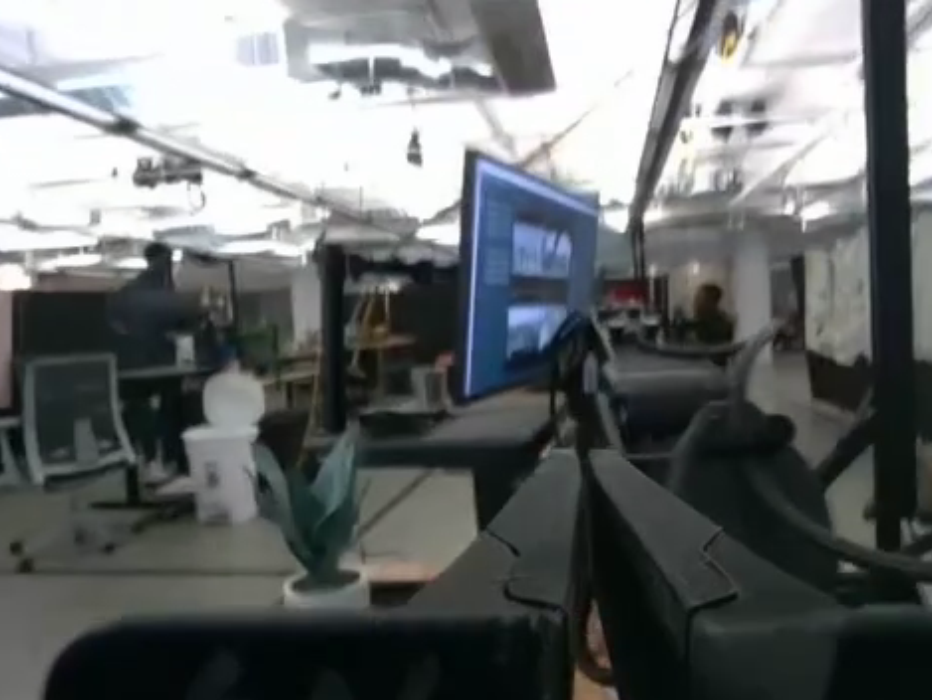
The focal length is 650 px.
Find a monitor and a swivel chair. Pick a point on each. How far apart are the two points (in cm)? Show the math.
Monitor: at (529, 277), depth ≈ 127.6 cm
Swivel chair: at (66, 416), depth ≈ 350.9 cm
Difference in the image plane ≈ 257.3 cm
Depth difference = 350.9 - 127.6 = 223.3 cm
Total distance = √(difference in the image plane² + depth difference²) = √(257.3² + 223.3²) = 340.7 cm
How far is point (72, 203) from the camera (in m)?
4.803
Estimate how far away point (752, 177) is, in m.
4.714
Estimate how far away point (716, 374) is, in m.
0.346
